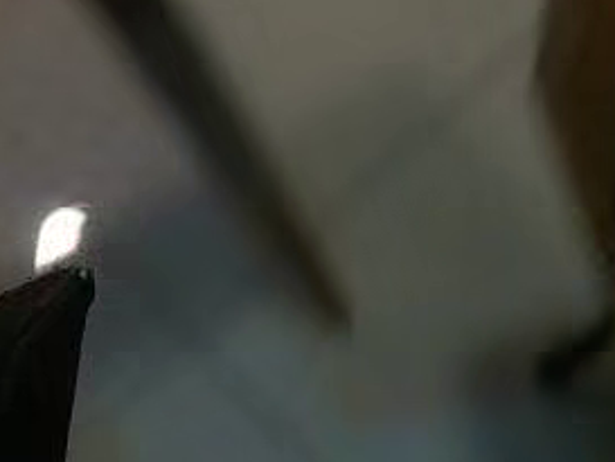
In this image, the depth of point x=224, y=300 is roughly 88.3 centimetres.
The depth at point x=476, y=352 is 84.0 centimetres.
Straight-line distance, point x=460, y=357 to point x=357, y=339: 9.4 centimetres.
The camera sees point x=469, y=309 at a depth of 85.4 centimetres.
From the look of it, point x=293, y=294 is 87.9 centimetres from the camera.
In the real scene, point x=476, y=352 and point x=469, y=309 are separated by 4.0 centimetres, point to point.
A string stretched from point x=293, y=294 to point x=224, y=300 would measure 6.7 centimetres.
